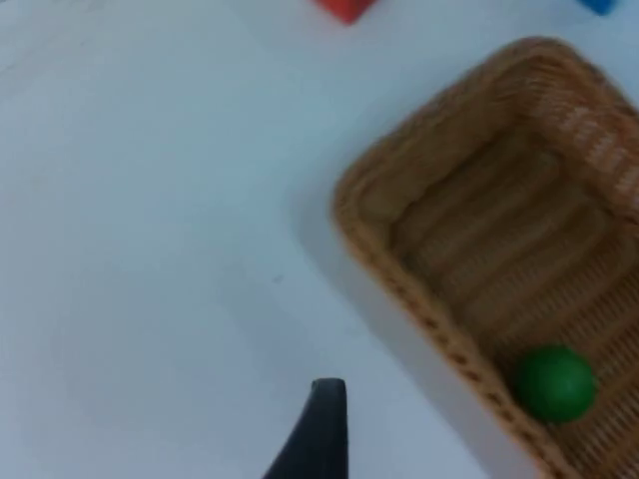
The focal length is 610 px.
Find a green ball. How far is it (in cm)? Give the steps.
Location: (555, 388)
Edges: (554, 345), (554, 422)
Size in pixels = 422 - 345 = 77 px
Actual size ≈ 4.2 cm
Depth = focal length · actual size / size in pixels = 610 · 4.2 / 77 = 33.3 cm
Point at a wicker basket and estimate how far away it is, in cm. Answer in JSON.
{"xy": [491, 214], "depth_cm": 40.3}
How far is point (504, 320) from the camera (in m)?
0.384
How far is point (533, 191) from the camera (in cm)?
40.6
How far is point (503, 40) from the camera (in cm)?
45.3
